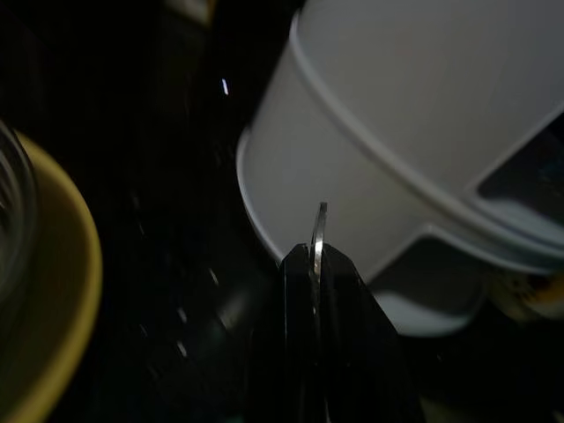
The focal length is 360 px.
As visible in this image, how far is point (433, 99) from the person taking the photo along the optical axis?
0.463 feet

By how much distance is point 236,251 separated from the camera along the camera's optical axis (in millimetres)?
230

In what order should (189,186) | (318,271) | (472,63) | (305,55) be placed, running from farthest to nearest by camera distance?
(189,186) → (305,55) → (472,63) → (318,271)

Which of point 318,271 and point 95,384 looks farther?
point 95,384

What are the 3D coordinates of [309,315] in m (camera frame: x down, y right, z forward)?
(0.022, 0.005, 0.074)

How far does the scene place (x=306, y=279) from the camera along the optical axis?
8.2cm

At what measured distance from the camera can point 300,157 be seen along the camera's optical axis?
0.193 m

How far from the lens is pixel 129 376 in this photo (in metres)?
0.160

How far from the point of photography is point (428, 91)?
0.142m

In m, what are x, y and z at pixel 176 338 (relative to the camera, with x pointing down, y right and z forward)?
(0.067, -0.054, 0.180)

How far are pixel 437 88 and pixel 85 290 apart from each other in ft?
0.559

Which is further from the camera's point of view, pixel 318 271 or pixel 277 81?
pixel 277 81

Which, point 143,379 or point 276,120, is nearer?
point 143,379

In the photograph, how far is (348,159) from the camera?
17.0 cm

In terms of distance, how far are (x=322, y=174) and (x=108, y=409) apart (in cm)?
14.2

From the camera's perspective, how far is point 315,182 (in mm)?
189

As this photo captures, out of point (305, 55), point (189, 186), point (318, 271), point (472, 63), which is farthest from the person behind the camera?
point (189, 186)

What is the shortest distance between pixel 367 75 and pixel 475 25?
0.044 m

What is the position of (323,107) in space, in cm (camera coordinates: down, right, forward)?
(-4.8, 2.0, 17.3)

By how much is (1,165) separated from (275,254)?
141mm

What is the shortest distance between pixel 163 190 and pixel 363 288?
0.613 ft

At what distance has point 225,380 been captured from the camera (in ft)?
0.583

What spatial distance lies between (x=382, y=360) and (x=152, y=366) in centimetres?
13.8
